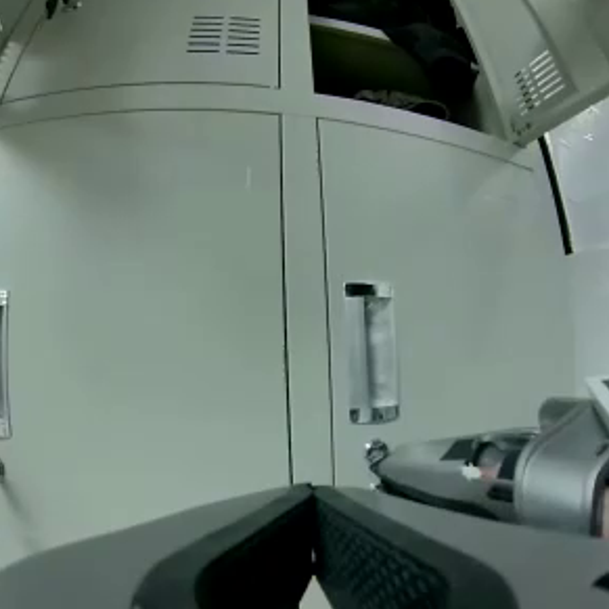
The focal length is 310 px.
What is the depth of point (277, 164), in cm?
22.9
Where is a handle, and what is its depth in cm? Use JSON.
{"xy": [369, 304], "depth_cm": 23.7}
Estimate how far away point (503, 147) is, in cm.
29.2
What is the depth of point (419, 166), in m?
0.260
